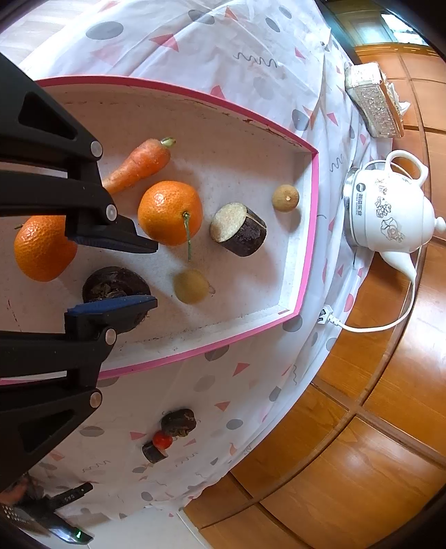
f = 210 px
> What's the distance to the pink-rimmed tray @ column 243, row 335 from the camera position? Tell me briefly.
Roughly 7.3 inches.
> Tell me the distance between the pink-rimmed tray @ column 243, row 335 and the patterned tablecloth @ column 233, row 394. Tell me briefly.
Close to 6.1 inches.
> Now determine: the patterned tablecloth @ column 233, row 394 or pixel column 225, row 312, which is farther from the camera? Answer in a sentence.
That would be the patterned tablecloth @ column 233, row 394.
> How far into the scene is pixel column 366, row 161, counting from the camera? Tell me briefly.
About 12.1 inches from the camera.
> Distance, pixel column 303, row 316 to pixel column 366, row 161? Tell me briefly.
Around 14.5 inches, point to point.
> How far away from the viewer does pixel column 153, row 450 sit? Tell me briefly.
Depth: 8.3 inches.
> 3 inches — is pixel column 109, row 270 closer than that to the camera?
no
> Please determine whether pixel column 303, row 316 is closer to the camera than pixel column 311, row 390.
yes
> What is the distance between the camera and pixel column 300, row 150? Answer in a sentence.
That's 6.9 inches.
